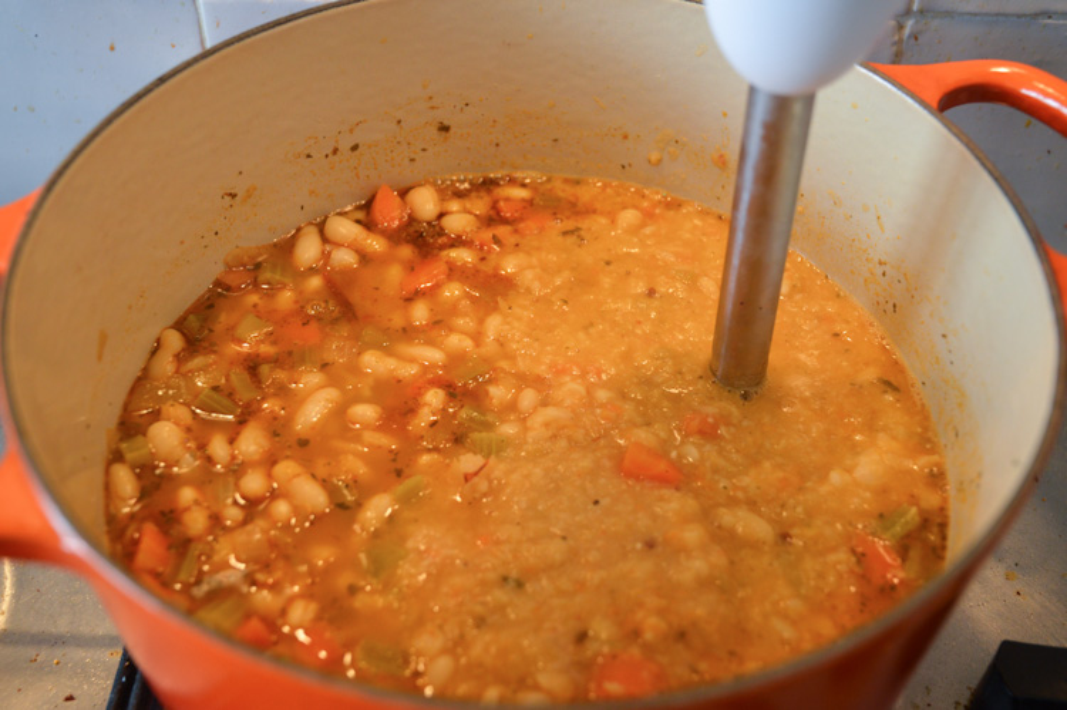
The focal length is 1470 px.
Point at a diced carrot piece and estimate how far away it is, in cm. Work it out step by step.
Location: (625, 677)
Endpoints: (589, 680), (663, 673)
Apparent size = sqrt((663 - 589)**2 + (680 - 673)**2) = 74 px
Physical size ~ 2.0 cm
Distance = focal length * physical size / apparent size = 1470 * 2.0 / 74 = 39.7 cm
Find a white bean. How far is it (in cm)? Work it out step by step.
Location: (353, 235)
Endpoints: (325, 224), (387, 248)
Apparent size = sqrt((387 - 325)**2 + (248 - 224)**2) = 66 px
Physical size ~ 2.4 cm
Distance = focal length * physical size / apparent size = 1470 * 2.4 / 66 = 53.5 cm
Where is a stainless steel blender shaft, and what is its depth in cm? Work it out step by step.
Location: (760, 235)
Endpoints: (737, 389), (780, 96)
Apparent size = sqrt((780 - 737)**2 + (389 - 96)**2) = 296 px
Physical size ~ 8.5 cm
Distance = focal length * physical size / apparent size = 1470 * 8.5 / 296 = 42.2 cm
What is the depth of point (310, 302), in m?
0.507
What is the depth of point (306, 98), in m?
0.516
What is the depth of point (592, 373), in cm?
48.3
